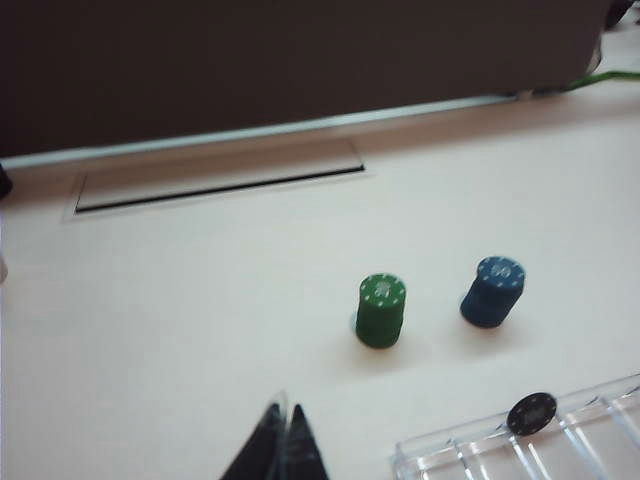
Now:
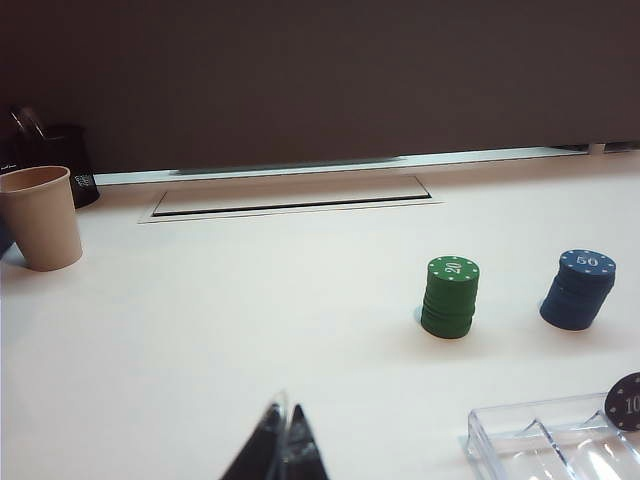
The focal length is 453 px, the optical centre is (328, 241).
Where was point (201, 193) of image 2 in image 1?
[125, 175]
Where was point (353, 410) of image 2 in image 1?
hidden
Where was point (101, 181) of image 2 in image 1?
[11, 165]
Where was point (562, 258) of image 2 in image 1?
[479, 268]
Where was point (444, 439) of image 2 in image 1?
[375, 460]
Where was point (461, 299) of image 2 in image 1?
[390, 317]
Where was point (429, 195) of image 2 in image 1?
[363, 166]
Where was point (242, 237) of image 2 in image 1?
[176, 235]
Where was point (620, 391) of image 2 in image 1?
[519, 410]
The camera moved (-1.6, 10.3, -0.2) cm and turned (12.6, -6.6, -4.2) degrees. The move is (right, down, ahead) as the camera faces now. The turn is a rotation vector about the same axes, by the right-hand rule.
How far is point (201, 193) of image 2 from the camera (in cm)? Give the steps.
In image 1: (125, 175)
Lens distortion: small
Without the rotation = (125, 175) rotated by (-12.6, 6.6, 4.2) degrees = (188, 264)
Shift in y = 264 - 193 = 71 px
Pixels from centre = 264 - 241 = 23 px
Depth = (focal length * move down - pixels from centre * move ahead) / shift = (453 * 10.3 - 23 * (-0.2)) / 71 = (4665.9 - (-4.6)) / 71 = 4670.5 / 71 = 65.8 cm
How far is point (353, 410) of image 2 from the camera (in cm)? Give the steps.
In image 1: hidden, so can't triangulate
Depth ≈ 29.6 cm
